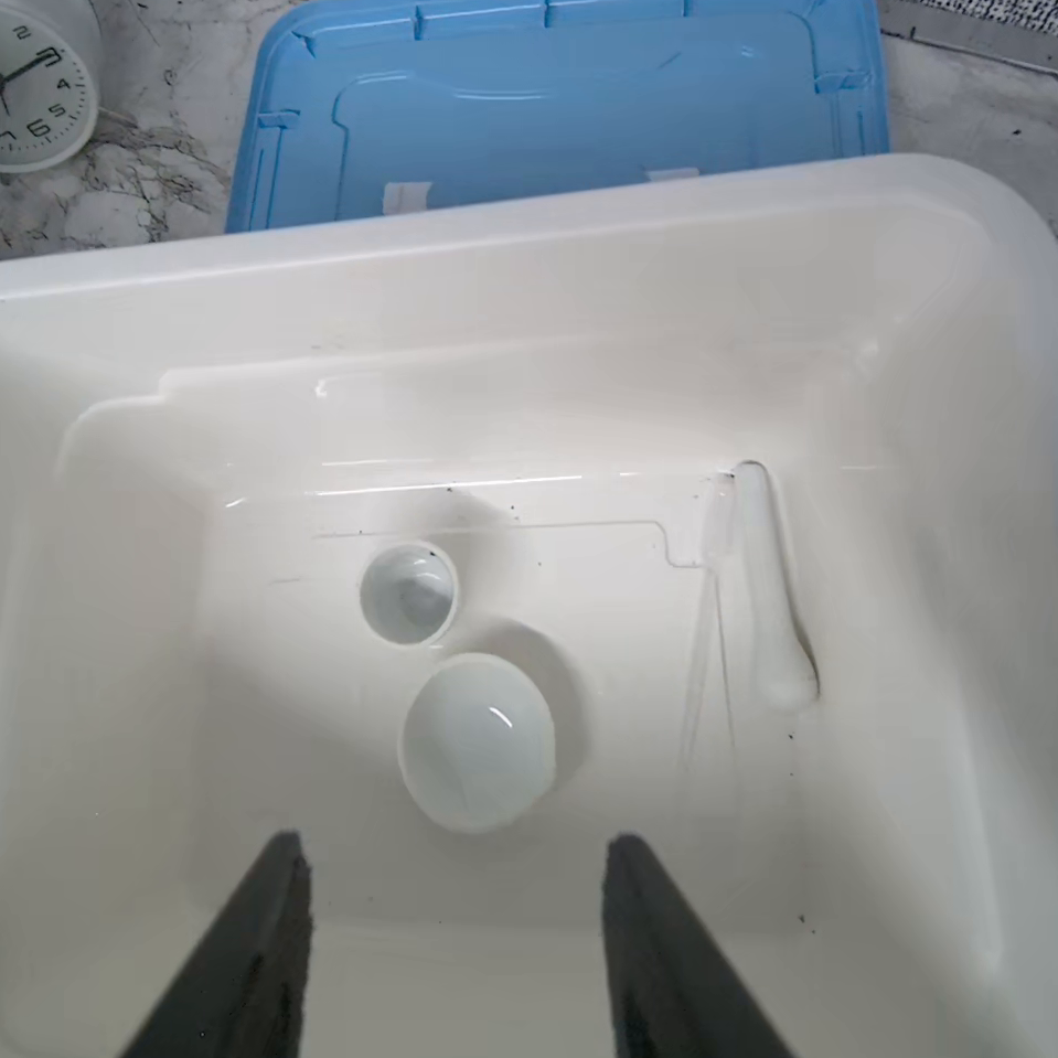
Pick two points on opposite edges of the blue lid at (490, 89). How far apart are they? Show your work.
Actual size ≈ 33.9 cm
Edge pixels: (246, 120), (878, 42)
Size in the image = √((878 - 246)² + (120 - 42)²) = 637 px
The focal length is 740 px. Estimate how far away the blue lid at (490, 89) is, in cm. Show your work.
Distance = focal length × actual size / size in the image = 740 × 33.9 / 637 = 39.4 cm
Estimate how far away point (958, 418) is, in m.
0.194
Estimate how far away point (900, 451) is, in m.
0.227
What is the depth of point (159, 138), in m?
0.455
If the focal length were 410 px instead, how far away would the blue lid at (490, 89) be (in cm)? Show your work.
Distance = focal length × actual size / size in the image = 410 × 33.9 / 637 = 21.8 cm
